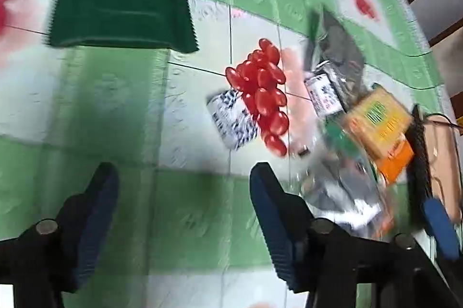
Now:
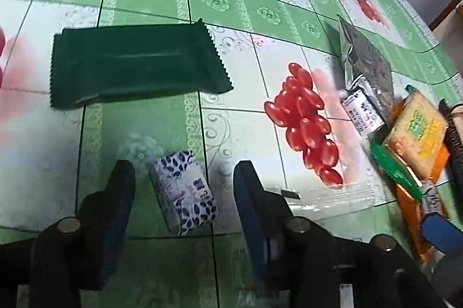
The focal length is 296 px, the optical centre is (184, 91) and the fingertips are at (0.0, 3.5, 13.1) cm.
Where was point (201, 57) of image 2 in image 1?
[176, 21]
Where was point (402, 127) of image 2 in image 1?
[358, 112]
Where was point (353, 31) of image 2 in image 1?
[333, 20]
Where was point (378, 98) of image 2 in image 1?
[341, 85]
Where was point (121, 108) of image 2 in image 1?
[99, 52]
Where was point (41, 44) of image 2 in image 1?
out of view
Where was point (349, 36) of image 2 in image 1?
[326, 24]
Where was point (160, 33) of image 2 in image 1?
out of view
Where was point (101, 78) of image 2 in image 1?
[88, 27]
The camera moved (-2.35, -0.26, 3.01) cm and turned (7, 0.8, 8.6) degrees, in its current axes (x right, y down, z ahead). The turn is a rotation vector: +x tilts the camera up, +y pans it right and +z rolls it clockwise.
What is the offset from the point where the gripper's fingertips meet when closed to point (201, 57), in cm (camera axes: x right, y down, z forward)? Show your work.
Match in image 1: (176, 21)
Lens distortion: small
Without the rotation = (176, 21) rotated by (-7, -0.8, -8.6) degrees = (165, 60)
Shift in x = 165 - 201 = -36 px
Pixels from centre = 165 - 184 = -19 px
Depth = (focal length · move right - pixels from centre · move ahead) / shift = (296 · (-2.35) - (-19) · 3.01) / (-36) = (-695.6 - (-57.19)) / (-36) = -638.41 / (-36) = 17.7 cm
Right of the camera = (x - centre x) · depth / focal length = (201 - 184) · 17.7 / 296 = 1.0 cm
Down from the camera = (y - centre y) · depth / focal length = (57 - 91) · 17.7 / 296 = -2.0 cm
Offset = (right, down, depth) - fingertips = (1.0, -2.0, 17.7) - (0.0, 3.5, 13.1) = (1.0, -5.5, 4.6) cm
Between the fingers? no
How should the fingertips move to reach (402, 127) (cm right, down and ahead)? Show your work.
Match in image 1: (358, 112)
Lens distortion: too large to triangulate
Depth by eye ≈ 17.9 cm
Right of the camera ≈ 16.6 cm
Down from the camera ≈ 2.8 cm
Offset = (right, down, depth) - fingertips = (16.6, 2.8, 17.9) - (0.0, 3.5, 13.1) = (16.6, -0.7, 4.8) cm
Between the fingers? no
